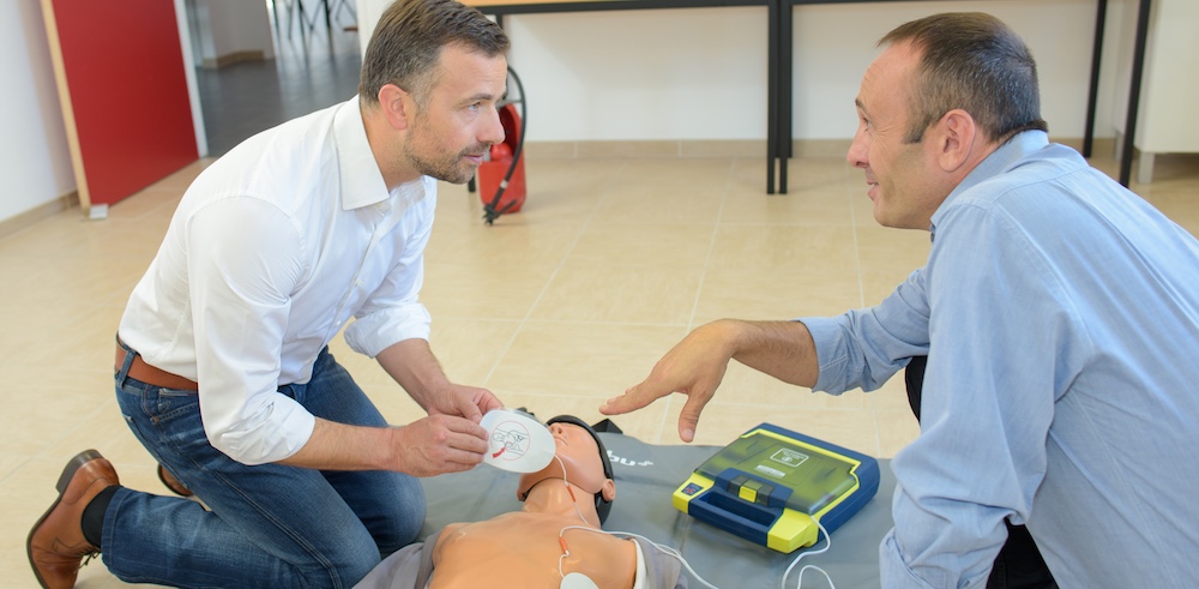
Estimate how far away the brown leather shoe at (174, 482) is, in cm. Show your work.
Edges: (156, 467), (190, 496)
True size parallel to the image plane ~ 9.0 cm
Apparent size = sqrt((190 - 156)**2 + (496 - 467)**2) = 45 px
Focal length ~ 1110 px
Depth = focal length * true size / apparent size = 1110 * 9.0 / 45 = 222.0 cm
